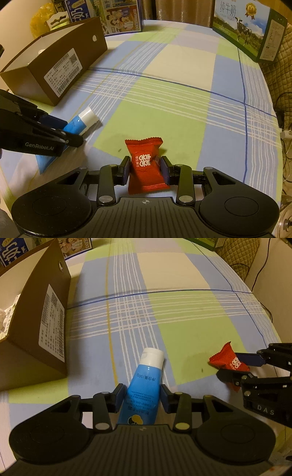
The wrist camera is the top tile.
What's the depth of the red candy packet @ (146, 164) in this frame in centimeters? roughly 13 cm
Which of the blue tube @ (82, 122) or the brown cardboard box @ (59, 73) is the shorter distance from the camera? the blue tube
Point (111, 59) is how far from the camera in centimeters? roughly 33 cm
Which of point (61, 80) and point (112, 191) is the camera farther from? point (61, 80)
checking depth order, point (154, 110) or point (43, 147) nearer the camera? point (43, 147)
